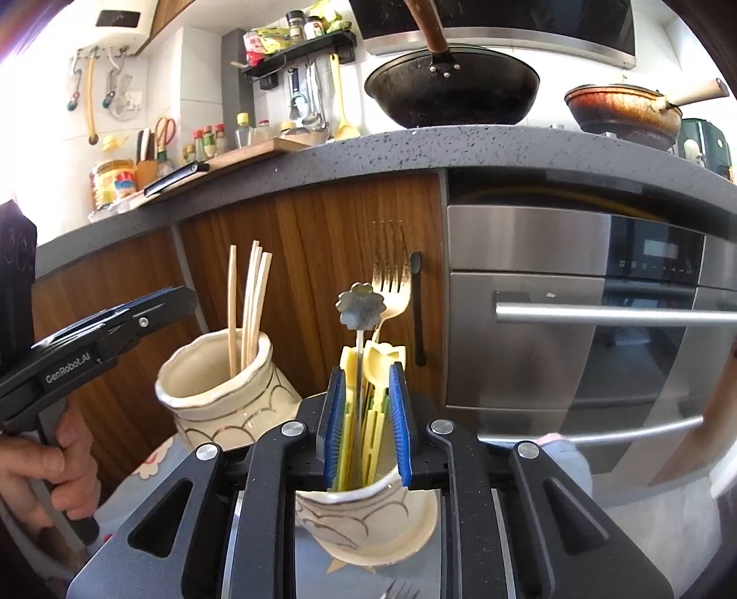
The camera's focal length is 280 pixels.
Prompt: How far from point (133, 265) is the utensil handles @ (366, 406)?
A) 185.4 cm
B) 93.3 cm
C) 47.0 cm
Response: C

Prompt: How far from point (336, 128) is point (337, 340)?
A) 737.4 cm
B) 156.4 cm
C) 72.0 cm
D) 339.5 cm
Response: C

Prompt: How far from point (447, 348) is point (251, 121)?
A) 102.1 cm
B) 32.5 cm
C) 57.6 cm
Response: A

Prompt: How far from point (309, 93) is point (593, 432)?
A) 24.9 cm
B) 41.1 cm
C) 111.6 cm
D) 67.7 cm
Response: C

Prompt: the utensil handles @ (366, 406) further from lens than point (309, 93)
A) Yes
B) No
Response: B

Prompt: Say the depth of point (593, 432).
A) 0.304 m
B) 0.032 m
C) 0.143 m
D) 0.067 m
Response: A

